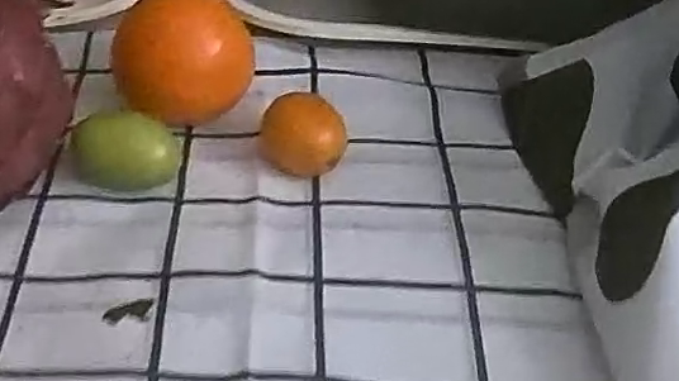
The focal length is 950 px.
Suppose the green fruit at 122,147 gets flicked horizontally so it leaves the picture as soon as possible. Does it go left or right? left
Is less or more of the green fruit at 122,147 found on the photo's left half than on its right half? more
